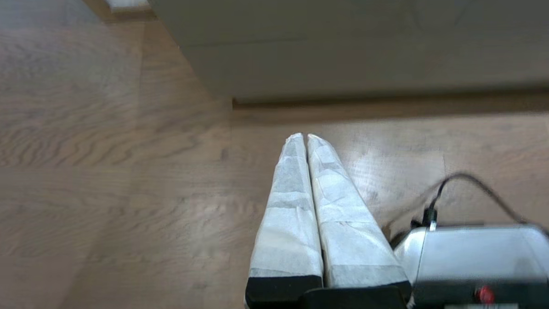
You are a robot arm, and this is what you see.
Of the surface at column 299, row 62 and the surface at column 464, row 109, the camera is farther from the surface at column 464, row 109.
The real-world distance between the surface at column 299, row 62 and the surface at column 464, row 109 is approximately 55.2 cm.
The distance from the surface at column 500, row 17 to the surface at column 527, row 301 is 50.9 cm.
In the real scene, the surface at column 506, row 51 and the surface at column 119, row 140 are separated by 103.1 cm, point to point.
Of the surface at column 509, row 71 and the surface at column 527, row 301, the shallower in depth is the surface at column 527, row 301.
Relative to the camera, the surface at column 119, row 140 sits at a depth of 92.9 cm.
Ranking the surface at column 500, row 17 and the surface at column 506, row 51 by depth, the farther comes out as the surface at column 506, row 51.
